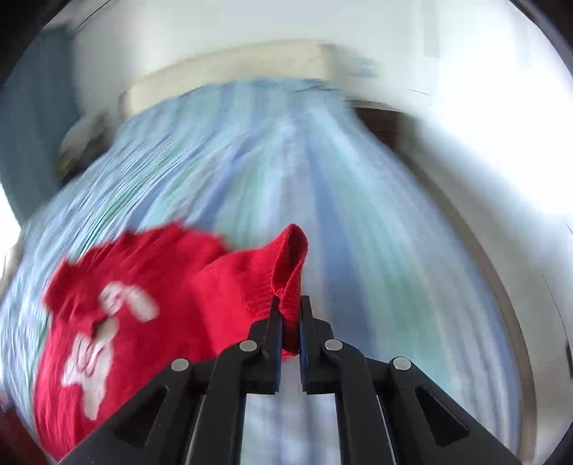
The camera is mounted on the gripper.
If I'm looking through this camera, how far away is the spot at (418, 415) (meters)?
Approximately 0.040 m.

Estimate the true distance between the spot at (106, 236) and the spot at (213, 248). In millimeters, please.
Approximately 313 mm.

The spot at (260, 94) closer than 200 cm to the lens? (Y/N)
Y.

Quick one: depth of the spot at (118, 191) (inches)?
Approximately 21.3 in.

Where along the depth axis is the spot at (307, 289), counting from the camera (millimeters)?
Approximately 245 mm.

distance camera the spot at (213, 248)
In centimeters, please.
Approximately 28.9 cm.

